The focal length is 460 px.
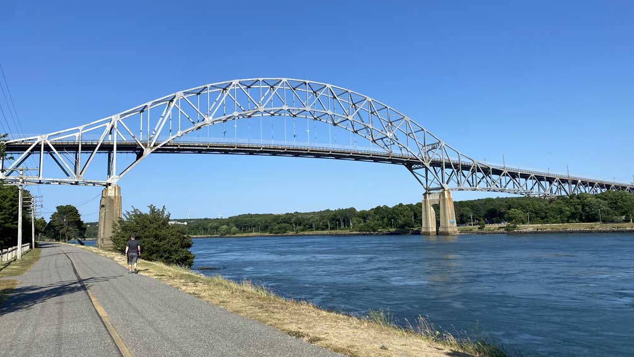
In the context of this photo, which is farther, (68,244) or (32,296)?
(68,244)

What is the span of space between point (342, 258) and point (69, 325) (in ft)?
142

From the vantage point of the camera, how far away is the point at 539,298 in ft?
71.5

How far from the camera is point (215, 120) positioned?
2908 inches

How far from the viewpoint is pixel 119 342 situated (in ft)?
27.9

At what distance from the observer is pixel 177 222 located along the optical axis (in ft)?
133

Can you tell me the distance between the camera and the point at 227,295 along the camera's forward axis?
48.0ft

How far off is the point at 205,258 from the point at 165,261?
77.6 ft

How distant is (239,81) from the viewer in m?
77.0

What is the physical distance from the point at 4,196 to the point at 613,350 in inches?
2143

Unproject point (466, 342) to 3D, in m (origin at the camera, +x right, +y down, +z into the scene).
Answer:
(3.77, 4.12, 11.65)

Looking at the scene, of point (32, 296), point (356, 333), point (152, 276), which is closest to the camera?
point (356, 333)

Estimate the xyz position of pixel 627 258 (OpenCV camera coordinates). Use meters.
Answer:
(26.43, 6.79, 39.39)

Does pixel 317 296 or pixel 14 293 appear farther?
pixel 317 296

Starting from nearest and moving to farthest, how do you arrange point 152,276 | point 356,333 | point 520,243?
1. point 356,333
2. point 152,276
3. point 520,243

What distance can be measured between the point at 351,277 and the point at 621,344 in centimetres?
1933

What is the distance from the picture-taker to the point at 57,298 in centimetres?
1386

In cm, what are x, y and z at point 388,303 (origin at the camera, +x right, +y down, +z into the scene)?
(327, 569, 2115)

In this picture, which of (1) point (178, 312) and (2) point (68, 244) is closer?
(1) point (178, 312)

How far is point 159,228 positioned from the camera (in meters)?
36.2

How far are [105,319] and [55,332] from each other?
117cm

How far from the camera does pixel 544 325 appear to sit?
1627 cm

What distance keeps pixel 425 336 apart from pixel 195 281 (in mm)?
10213
